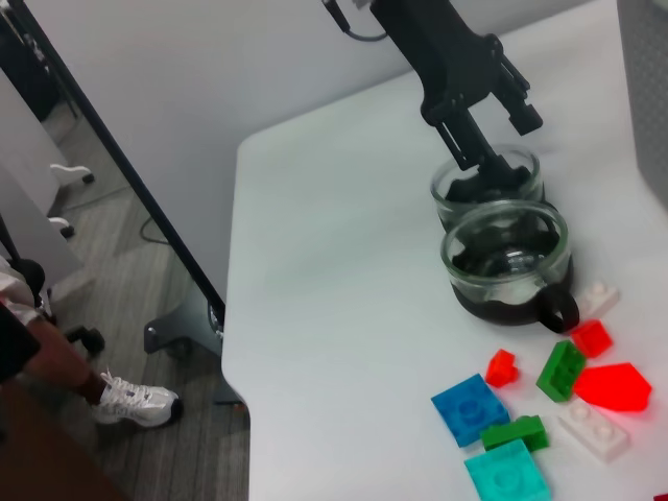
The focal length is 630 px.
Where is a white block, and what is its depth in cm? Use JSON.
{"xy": [590, 428], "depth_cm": 31.9}
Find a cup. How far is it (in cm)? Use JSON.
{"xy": [506, 258], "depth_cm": 40.6}
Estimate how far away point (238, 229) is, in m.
0.606
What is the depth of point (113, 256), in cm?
228.4
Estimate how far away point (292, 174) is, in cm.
64.8
